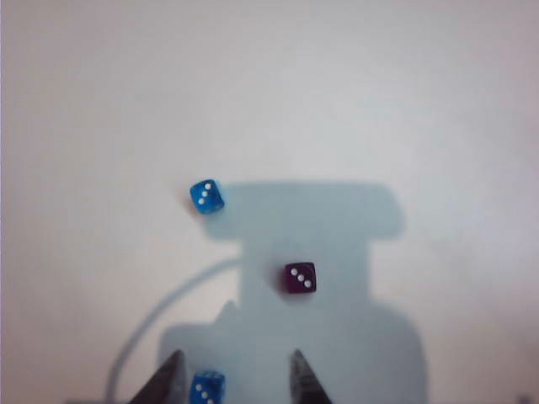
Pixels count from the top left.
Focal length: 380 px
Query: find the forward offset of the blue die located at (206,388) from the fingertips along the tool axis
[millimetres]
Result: approx. 23 millimetres
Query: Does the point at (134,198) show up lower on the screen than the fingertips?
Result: nope
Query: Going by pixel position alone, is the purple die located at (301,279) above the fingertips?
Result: yep
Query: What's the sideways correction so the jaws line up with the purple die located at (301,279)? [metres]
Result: right 0.018 metres
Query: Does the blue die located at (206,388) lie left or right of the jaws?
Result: left
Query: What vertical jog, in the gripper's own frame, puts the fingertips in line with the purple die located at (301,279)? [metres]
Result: down 0.024 metres
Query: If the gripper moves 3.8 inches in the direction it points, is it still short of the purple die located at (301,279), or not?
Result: nope
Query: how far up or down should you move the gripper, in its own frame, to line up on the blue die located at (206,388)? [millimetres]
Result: down 53 millimetres
